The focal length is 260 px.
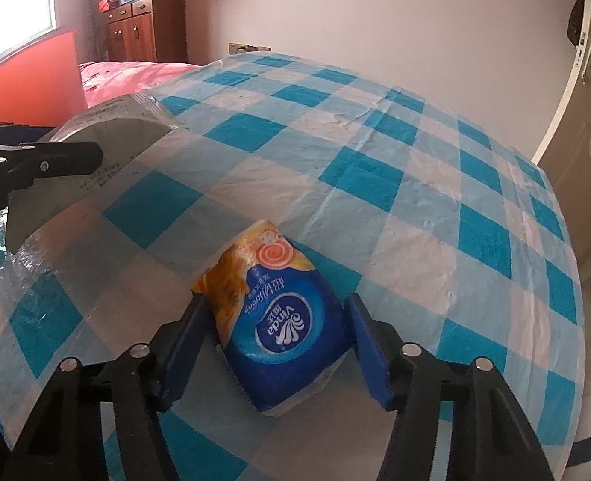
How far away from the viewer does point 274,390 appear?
89 mm

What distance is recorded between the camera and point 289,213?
0.541 ft

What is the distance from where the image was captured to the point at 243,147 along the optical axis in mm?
204

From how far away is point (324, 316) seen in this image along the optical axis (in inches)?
4.05

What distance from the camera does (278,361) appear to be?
93 mm

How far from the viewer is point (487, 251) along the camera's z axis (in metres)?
0.163

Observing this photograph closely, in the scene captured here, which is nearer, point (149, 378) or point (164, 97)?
point (149, 378)

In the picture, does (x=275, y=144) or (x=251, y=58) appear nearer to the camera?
(x=275, y=144)

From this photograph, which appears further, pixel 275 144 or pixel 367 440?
pixel 275 144

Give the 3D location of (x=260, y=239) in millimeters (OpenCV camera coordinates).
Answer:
(-16, 0, 119)

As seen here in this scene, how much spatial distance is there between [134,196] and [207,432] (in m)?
0.158

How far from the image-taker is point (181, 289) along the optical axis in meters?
0.127

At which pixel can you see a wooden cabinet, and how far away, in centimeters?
(141,26), 120.1 centimeters

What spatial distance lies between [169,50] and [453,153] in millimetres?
2119

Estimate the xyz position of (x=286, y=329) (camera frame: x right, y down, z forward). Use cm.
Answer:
(-0.3, 3.4, 9.8)

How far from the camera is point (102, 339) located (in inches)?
4.01

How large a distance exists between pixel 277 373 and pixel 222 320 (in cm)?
3.2

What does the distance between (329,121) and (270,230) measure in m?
0.172
